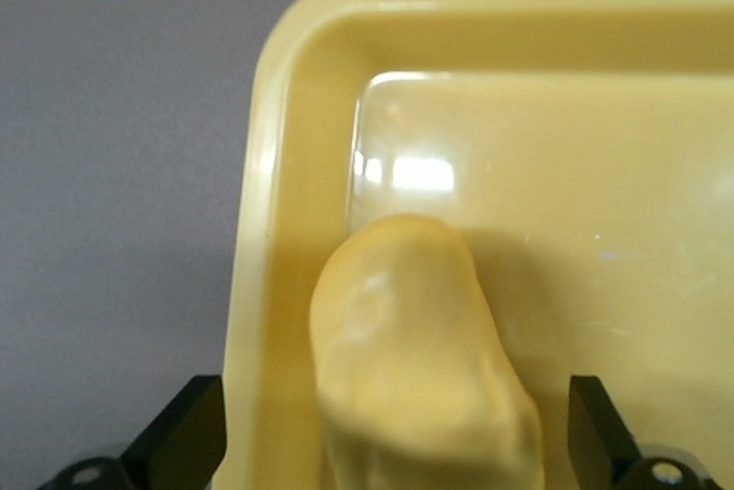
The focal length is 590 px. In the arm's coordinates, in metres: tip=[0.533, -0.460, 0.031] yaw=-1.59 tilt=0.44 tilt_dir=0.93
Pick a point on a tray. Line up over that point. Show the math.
Tray: at (663, 147)
Where the gripper would land: (398, 414)
Offset right in the image ≈ 0.077 m
Offset up in the image ≈ 0.077 m
Image right, in the arm's axes = (cos(yaw), sin(yaw)) = (cos(-1.59), sin(-1.59)) = (-0.019, -1.000)
Image up, in the arm's axes = (-sin(yaw), cos(yaw)) = (1.000, -0.019)
Move = offset right × image right + offset up × image up = 0.077 × (-0.019, -1.000) + 0.077 × (1.000, -0.019) = (0.076, -0.078) m
Goal = tip + move = (0.533, -0.460) + (0.076, -0.078) = (0.609, -0.538) m
Distance to move = √(0.076² + (-0.078)²) = 0.109 m
Already lined up (within 0.02 m)? 0.109 ≥ 0.02, so no
